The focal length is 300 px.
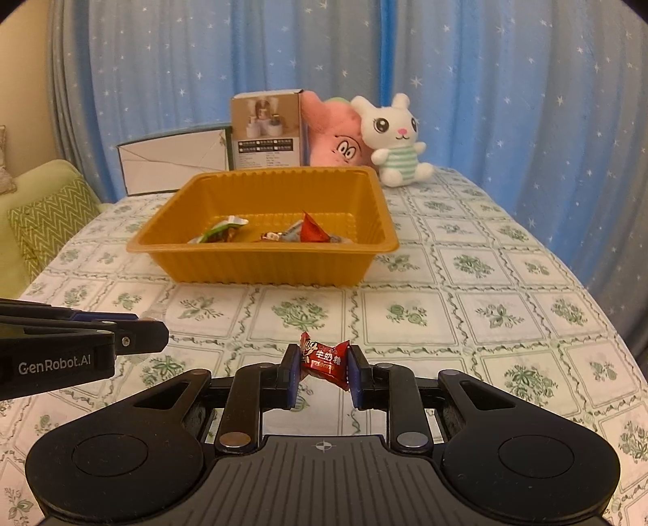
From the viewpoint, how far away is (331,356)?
13.1 cm

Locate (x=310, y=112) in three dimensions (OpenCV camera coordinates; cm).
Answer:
(-2.5, -31.8, 51.4)

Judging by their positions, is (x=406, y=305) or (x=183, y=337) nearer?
(x=183, y=337)

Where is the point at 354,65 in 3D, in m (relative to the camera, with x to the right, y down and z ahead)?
(0.075, -0.516, 0.593)

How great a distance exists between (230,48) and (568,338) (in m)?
1.043

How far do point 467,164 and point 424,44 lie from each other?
0.351 metres

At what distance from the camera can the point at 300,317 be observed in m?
0.276

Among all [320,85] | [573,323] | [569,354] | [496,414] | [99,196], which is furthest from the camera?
[99,196]

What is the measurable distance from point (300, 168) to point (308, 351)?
344mm

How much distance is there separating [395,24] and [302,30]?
25.8cm

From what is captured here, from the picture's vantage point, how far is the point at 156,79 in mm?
781

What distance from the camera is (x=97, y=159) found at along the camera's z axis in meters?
1.043

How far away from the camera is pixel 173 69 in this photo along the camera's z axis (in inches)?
29.11

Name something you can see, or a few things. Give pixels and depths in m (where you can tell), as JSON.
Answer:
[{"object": "orange tray", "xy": [263, 263], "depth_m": 0.286}, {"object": "red wrapped candy", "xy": [324, 360], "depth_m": 0.129}, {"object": "green cushion", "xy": [49, 219]}]

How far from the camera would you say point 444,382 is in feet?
0.270

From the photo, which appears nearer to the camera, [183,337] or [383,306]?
[183,337]

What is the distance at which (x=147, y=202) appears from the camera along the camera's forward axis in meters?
0.530

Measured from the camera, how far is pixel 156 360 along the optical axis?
23.2cm
